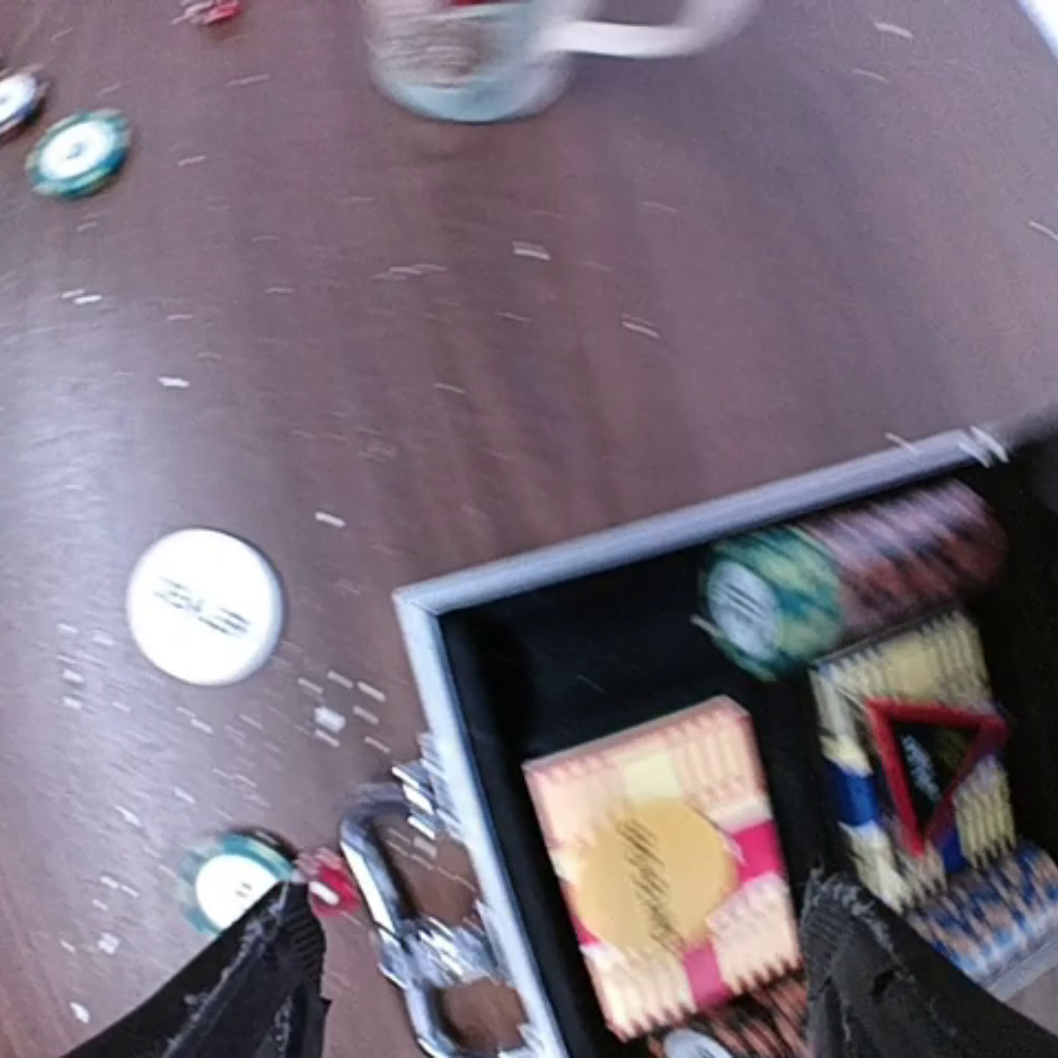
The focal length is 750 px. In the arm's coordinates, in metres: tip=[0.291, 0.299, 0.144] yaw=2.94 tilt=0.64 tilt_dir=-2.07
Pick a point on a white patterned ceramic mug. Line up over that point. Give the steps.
White patterned ceramic mug: at (461, 60)
Where the gripper would land: (487, 805)
Offset right in the image ≈ -0.011 m
Offset up in the image ≈ 0.235 m
Image right, in the arm's axes = (cos(yaw), sin(yaw)) = (cos(2.94), sin(2.94)) = (-0.980, 0.200)
Image up, in the arm's axes = (-sin(yaw), cos(yaw)) = (-0.200, -0.980)
Move = offset right * image right + offset up * image up = -0.011 * (-0.980, 0.200) + 0.235 * (-0.200, -0.980) = (-0.036, -0.232) m
Target = tip + move = (0.291, 0.299) + (-0.036, -0.232) = (0.255, 0.067) m
Distance to move = sqrt((-0.036)^2 + (-0.232)^2) = 0.235 m
Lined up before moving (within 0.02 m)? 0.235 >= 0.02, so no
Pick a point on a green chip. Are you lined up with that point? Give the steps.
Green chip: at (84, 148)
Where the gripper would land: (487, 805)
Offset right in the image ≈ -0.156 m
Offset up in the image ≈ 0.224 m
Image right, in the arm's axes = (cos(yaw), sin(yaw)) = (cos(2.94), sin(2.94)) = (-0.980, 0.200)
Image up, in the arm's axes = (-sin(yaw), cos(yaw)) = (-0.200, -0.980)
Move = offset right * image right + offset up * image up = -0.156 * (-0.980, 0.200) + 0.224 * (-0.200, -0.980) = (0.108, -0.251) m
Target = tip + move = (0.291, 0.299) + (0.108, -0.251) = (0.399, 0.048) m
Distance to move = sqrt(0.108^2 + (-0.251)^2) = 0.273 m
Lined up (within 0.02 m)? 0.273 >= 0.02, so no
